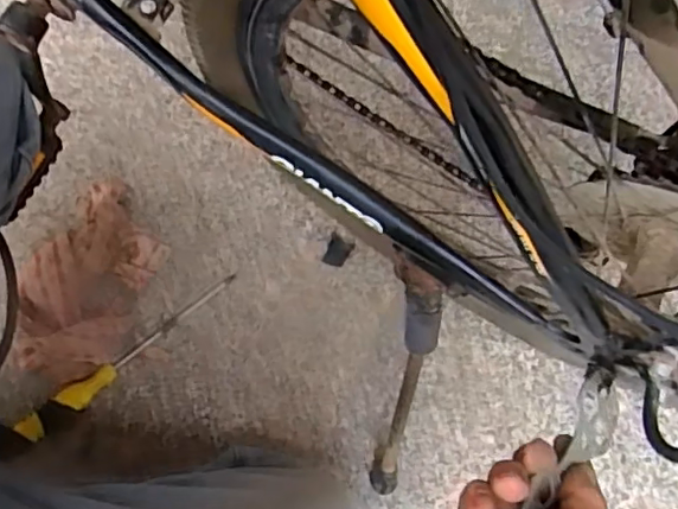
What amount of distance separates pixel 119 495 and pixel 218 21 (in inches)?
13.06

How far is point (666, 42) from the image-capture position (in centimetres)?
31.8

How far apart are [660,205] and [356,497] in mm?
411

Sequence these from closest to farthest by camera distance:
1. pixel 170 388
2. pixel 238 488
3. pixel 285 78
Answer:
pixel 285 78 < pixel 238 488 < pixel 170 388

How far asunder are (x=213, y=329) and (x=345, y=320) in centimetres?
13.3

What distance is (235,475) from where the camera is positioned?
21.34 inches

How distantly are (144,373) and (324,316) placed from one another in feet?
0.609

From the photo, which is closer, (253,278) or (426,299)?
(426,299)

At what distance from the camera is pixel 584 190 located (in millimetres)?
406

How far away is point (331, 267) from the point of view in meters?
0.707

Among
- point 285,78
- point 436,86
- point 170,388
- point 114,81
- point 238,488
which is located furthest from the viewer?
point 114,81

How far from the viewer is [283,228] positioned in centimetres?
72.0

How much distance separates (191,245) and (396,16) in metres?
0.528

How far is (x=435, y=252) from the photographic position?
0.414 m

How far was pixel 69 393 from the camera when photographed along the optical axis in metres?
0.629

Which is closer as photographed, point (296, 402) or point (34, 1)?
point (34, 1)

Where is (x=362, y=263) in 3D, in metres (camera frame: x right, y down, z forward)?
(0.024, 0.010, 0.710)

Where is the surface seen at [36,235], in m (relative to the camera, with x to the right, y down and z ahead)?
(-0.307, -0.019, 0.688)

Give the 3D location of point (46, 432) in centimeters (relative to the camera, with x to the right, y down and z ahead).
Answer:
(-26.6, 16.2, 61.8)

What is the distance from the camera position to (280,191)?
730mm

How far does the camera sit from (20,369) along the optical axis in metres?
0.649

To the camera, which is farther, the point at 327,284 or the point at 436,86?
the point at 327,284

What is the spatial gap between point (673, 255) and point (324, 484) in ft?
1.060
